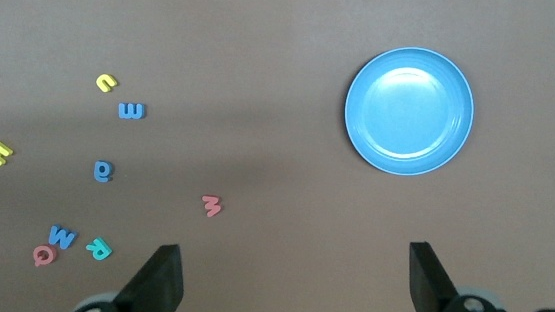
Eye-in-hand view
Input: Estimate the blue plate's real width, not how big it looks in the image. Tell me briefly.
Output: Best guess: 19.6 cm.
Input: How far away from the viewer does the blue plate sit? Tell me briefly.
Output: Maybe 60.6 cm.
